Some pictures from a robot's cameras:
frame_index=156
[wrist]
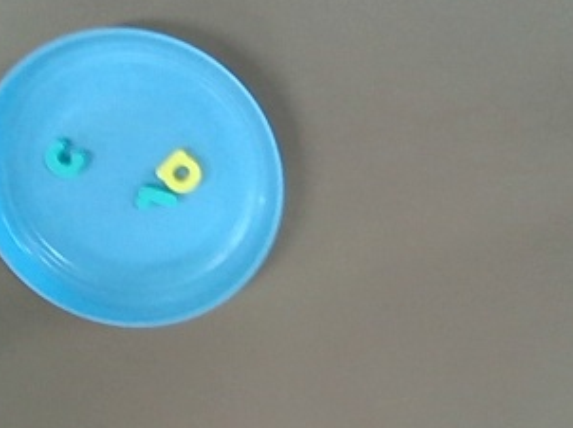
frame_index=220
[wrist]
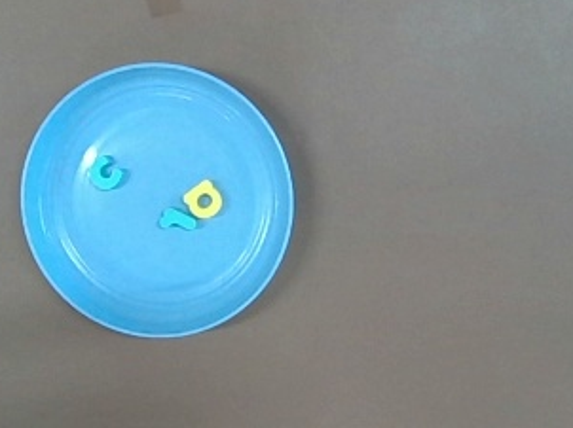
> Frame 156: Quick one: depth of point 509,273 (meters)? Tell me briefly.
Somewhere near 0.525 metres.
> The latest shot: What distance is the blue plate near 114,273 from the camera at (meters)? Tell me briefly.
0.547 metres.
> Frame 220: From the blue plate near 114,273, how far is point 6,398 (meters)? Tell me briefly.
Estimated: 0.138 metres.
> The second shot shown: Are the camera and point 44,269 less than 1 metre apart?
yes
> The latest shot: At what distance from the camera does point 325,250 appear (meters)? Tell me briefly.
Around 0.551 metres.
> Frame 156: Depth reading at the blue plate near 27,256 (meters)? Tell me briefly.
Approximately 0.486 metres.
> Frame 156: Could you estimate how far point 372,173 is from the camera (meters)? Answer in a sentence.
Its depth is about 0.495 metres.
